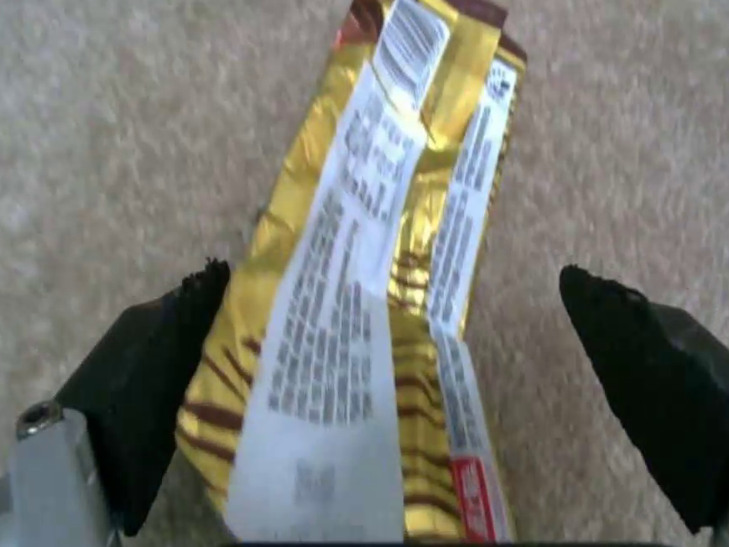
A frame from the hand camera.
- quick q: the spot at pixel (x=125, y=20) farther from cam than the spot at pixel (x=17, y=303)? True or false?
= true
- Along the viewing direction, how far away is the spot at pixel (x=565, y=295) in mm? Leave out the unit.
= 120
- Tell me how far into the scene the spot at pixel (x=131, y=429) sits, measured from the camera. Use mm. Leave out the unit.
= 74
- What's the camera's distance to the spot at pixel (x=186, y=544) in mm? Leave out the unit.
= 113
